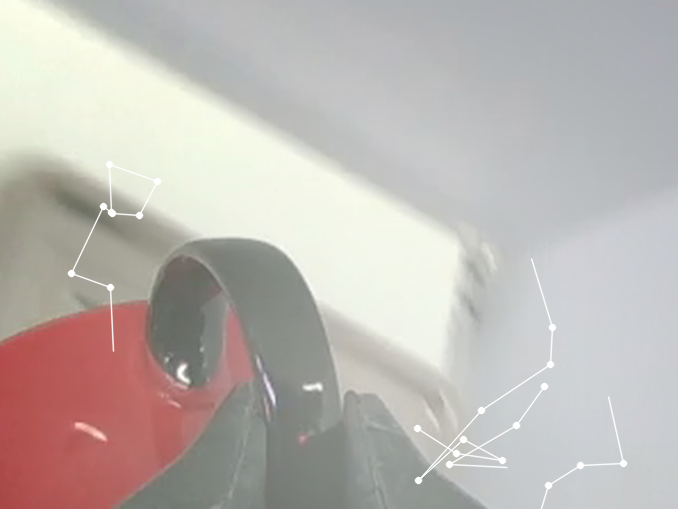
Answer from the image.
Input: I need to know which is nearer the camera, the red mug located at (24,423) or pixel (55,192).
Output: The red mug located at (24,423) is the nearer one.
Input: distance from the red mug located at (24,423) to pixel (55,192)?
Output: Around 0.385 m.
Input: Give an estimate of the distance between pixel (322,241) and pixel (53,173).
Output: Roughly 0.189 m in a straight line.
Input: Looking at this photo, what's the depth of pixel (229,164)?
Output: Looks like 0.591 m.
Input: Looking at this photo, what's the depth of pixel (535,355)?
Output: Depth: 0.659 m.
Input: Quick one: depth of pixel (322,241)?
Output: It's about 0.615 m away.
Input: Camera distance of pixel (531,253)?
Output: Around 0.716 m.
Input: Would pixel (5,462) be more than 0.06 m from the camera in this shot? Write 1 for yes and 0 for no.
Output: 1
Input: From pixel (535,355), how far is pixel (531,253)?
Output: Somewhere around 0.095 m.
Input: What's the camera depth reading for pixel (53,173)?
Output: About 0.508 m from the camera.
